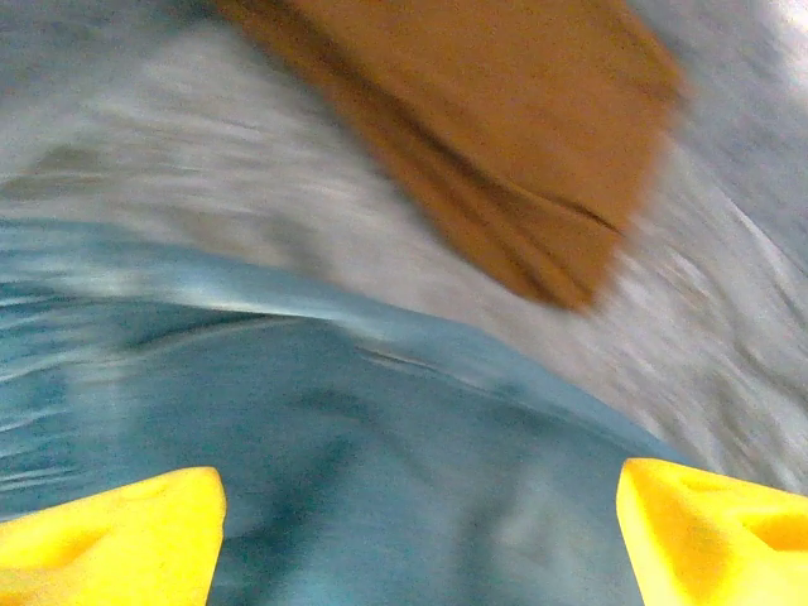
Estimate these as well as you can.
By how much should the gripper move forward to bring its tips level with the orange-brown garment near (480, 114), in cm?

about 28.5 cm

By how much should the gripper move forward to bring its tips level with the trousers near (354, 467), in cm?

about 15.2 cm

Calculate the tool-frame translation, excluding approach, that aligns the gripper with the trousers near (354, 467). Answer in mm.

left by 36 mm, down by 141 mm

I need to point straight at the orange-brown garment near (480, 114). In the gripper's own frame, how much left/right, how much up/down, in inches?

right by 1.7 in, up by 1.7 in

